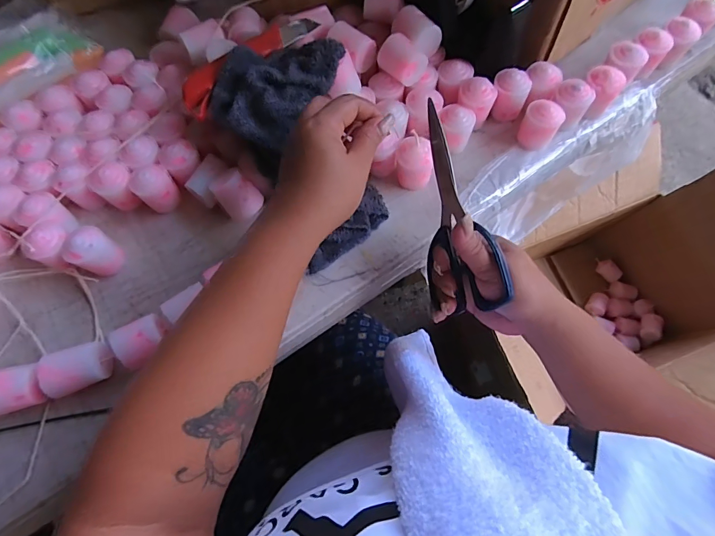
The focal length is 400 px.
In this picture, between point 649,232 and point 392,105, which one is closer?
point 392,105

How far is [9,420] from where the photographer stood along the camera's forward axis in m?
0.34

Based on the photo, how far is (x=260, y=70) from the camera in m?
0.36

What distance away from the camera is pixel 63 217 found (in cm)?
39.9

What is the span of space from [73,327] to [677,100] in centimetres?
183.4

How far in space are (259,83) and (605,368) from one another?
37.4cm

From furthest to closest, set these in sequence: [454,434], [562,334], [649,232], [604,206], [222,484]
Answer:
[649,232] → [604,206] → [562,334] → [222,484] → [454,434]

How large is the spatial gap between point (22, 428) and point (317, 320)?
263 millimetres

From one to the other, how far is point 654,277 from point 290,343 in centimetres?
80.8

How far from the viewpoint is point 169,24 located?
0.51m

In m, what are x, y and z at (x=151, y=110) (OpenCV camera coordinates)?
(-0.221, -0.168, 0.432)

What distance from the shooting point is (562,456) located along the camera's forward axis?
182 mm

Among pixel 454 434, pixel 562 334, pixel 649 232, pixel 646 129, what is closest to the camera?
pixel 454 434

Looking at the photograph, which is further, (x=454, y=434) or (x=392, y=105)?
(x=392, y=105)

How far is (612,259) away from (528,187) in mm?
587

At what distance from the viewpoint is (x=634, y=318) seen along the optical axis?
33.07 inches

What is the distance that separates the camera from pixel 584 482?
0.543 feet

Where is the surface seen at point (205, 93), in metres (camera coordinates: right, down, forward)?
(-0.142, -0.164, 0.379)

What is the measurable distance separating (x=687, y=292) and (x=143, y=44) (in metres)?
1.00

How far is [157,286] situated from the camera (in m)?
0.39

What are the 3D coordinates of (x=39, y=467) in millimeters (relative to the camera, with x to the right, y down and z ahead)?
(-264, 166, 337)

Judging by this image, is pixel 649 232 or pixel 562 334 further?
pixel 649 232

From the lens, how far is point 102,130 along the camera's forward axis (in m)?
0.43
